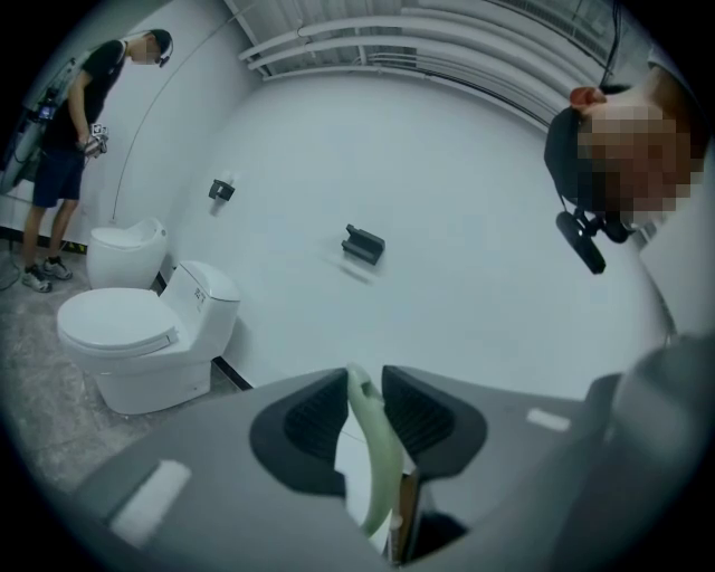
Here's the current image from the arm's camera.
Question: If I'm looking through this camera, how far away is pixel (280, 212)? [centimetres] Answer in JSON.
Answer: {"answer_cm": 86.1}

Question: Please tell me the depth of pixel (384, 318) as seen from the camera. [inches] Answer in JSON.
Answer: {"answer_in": 28.6}

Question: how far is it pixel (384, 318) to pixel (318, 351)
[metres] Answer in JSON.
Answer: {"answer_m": 0.353}

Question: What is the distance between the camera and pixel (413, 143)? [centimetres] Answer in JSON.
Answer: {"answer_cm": 75.9}

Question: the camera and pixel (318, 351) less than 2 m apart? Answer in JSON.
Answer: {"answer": true}

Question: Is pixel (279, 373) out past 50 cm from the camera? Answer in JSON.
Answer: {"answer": true}

